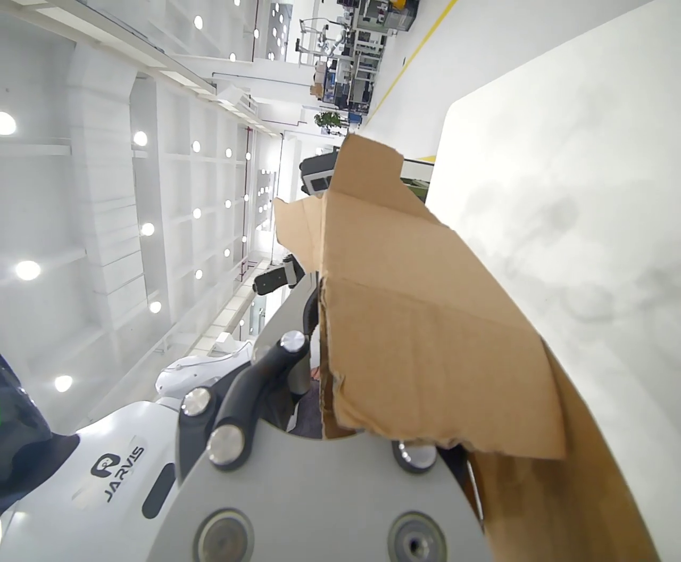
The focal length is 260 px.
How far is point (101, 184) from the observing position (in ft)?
12.086

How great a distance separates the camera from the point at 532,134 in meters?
0.319

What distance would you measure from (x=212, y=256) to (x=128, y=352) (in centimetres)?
281.3

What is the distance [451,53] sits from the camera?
1.877 metres

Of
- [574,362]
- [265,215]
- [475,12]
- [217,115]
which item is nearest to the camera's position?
[574,362]

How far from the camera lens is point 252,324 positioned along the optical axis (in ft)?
20.449

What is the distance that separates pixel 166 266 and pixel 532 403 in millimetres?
5978

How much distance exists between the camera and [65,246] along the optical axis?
3447 millimetres

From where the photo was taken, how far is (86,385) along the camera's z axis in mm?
3627

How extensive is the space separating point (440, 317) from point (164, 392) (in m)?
0.617

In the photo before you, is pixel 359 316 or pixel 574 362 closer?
pixel 359 316

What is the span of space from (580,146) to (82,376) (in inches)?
219.05

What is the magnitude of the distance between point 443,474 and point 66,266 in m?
5.178

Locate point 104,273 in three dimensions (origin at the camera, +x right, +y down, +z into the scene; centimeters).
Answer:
(-362.0, 16.3, 388.1)

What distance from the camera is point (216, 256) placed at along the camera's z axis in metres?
6.626

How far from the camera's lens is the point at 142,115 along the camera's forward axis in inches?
165.35

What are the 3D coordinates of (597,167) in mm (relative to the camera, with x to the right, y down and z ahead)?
(268, -96, 229)

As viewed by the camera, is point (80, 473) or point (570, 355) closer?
point (570, 355)

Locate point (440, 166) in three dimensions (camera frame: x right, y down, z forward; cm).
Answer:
(25.5, -22.8, 58.2)

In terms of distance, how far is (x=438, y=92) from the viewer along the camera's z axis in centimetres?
203.9

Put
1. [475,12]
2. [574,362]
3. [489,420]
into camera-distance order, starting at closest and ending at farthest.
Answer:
1. [489,420]
2. [574,362]
3. [475,12]

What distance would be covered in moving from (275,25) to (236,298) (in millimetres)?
6782

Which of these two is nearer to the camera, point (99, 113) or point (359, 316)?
point (359, 316)
